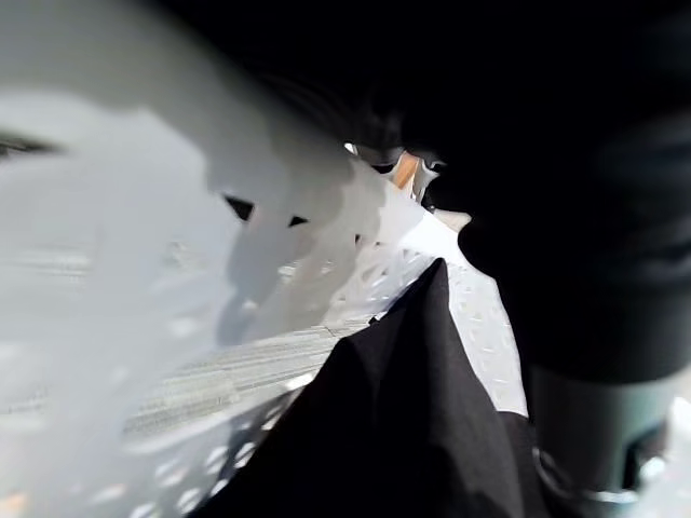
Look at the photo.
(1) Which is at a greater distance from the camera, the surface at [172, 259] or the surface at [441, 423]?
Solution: The surface at [441, 423]
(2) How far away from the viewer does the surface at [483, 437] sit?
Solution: 8.5 cm
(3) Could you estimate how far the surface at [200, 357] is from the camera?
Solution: 7.2 cm
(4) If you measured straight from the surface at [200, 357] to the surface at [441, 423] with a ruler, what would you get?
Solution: 5.8 cm
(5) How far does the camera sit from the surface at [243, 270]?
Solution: 6.6 cm
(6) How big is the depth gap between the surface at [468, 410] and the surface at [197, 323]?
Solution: 2.3 cm
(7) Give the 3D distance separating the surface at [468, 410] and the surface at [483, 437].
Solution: 0.7 cm
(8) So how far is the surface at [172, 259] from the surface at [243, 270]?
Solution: 1.5 cm
